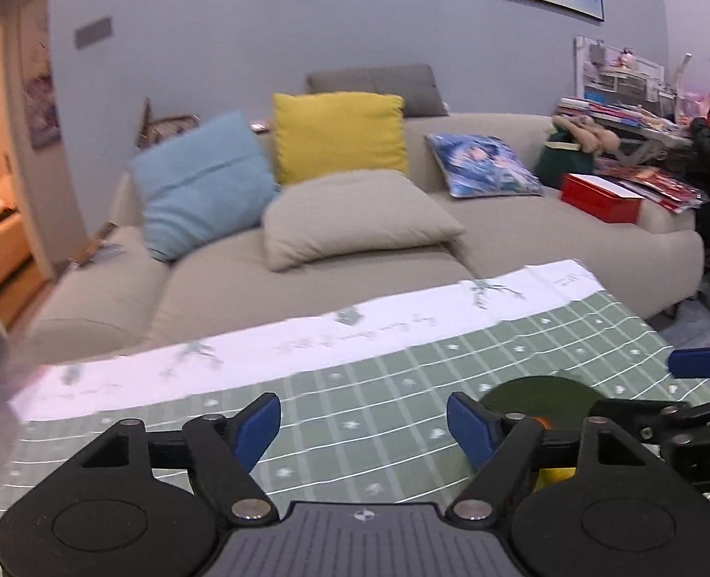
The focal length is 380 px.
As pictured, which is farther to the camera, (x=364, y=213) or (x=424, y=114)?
(x=424, y=114)

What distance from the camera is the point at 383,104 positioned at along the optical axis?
3.837 feet

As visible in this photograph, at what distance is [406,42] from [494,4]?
19.75 inches

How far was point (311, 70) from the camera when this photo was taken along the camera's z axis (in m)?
1.270

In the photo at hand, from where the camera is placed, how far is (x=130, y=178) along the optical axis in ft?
3.605

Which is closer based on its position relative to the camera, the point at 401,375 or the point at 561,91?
the point at 401,375

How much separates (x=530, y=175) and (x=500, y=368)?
0.897 m

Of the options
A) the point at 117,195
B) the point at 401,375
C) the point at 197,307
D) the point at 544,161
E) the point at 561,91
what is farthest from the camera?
the point at 561,91

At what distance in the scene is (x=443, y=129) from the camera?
1.308 meters

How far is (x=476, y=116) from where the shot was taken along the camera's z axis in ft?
4.456

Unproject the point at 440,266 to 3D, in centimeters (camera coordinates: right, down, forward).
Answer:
(18.5, -4.9, 80.8)

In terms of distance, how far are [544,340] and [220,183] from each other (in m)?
0.948

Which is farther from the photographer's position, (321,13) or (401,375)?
(321,13)

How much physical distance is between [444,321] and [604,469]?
0.579 metres

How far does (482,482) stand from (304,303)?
0.670 meters

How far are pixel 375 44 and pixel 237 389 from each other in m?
1.364

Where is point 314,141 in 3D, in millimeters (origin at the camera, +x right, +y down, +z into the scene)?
(-128, -466, 1130)

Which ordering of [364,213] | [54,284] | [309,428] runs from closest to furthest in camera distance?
[309,428]
[364,213]
[54,284]

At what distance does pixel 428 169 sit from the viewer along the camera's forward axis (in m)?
1.292

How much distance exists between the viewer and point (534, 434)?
84 millimetres

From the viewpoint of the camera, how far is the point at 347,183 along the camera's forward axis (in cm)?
100.4

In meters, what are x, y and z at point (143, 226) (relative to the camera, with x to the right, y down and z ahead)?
(-0.697, -0.211, 1.095)

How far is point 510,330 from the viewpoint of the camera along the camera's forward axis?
0.589 meters
